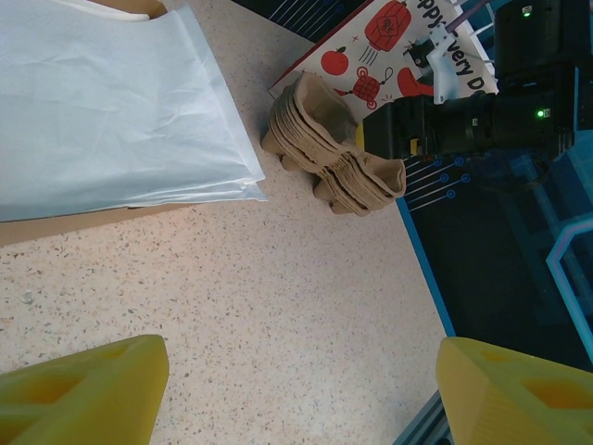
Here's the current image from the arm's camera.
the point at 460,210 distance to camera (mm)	735
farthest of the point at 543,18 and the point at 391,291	point at 391,291
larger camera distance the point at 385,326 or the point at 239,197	point at 385,326
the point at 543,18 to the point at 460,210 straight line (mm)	480
